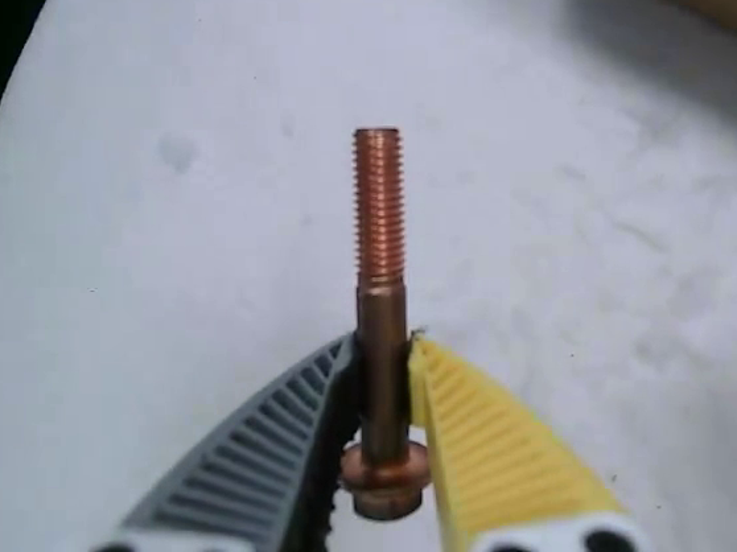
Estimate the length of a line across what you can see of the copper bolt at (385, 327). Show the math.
Real size ~ 7.5 cm
Edge pixels: (385, 128), (385, 519)
Size in the image = 519 - 128 = 391 px
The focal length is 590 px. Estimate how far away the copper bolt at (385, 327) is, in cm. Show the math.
Distance from the camera = focal length * real size / size in the image = 590 * 7.5 / 391 = 11.3 cm
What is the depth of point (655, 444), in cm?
19.7
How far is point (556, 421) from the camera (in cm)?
20.6
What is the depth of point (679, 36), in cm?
19.5
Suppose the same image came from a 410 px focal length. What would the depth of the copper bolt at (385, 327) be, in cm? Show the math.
Distance from the camera = focal length * real size / size in the image = 410 * 7.5 / 391 = 7.9 cm
